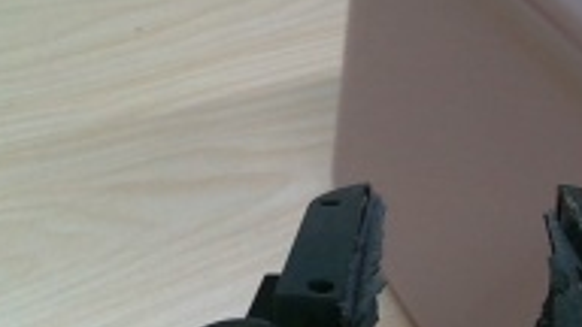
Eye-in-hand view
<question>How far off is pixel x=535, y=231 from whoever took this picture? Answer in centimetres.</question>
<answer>It's about 14.4 centimetres away.</answer>
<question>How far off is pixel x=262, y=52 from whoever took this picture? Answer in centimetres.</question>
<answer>I'd say 32.9 centimetres.</answer>
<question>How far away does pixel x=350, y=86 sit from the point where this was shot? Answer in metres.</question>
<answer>Close to 0.215 metres.</answer>
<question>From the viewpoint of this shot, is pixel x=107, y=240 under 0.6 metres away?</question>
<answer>Yep</answer>
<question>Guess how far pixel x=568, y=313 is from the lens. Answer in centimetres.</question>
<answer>Roughly 8.0 centimetres from the viewpoint.</answer>
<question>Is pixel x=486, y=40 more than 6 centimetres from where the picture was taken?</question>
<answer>Yep</answer>
